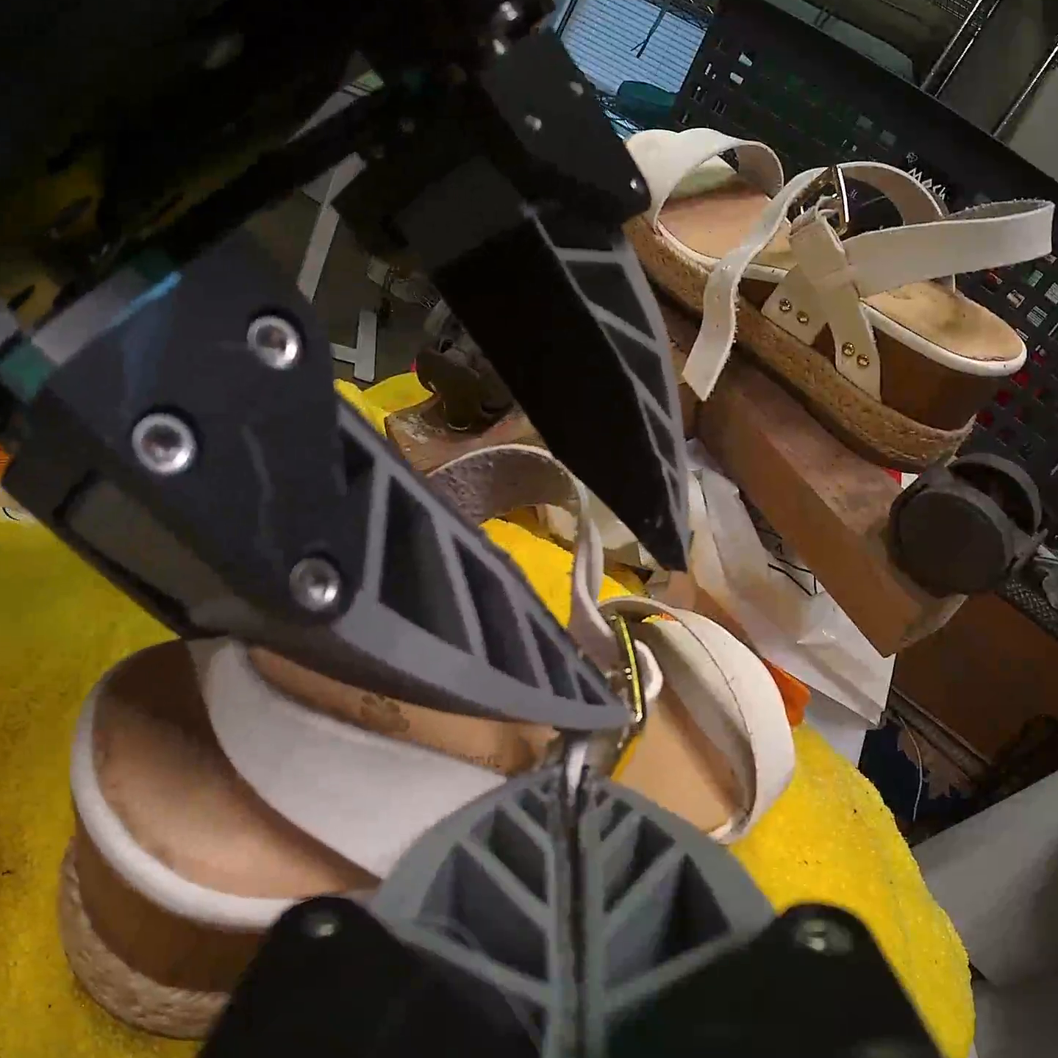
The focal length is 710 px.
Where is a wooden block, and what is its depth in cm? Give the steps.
Location: (820, 496)
Opposite edges: (782, 537), (870, 462)
Size in the image = √((870 - 782)² + (537 - 462)²) = 116 px
Physical size ≈ 4.8 cm
Depth = focal length × physical size / size in the image = 710 × 4.8 / 116 = 29.4 cm
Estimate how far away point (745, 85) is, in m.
0.58
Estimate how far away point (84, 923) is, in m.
0.12
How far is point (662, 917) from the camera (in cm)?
8.2
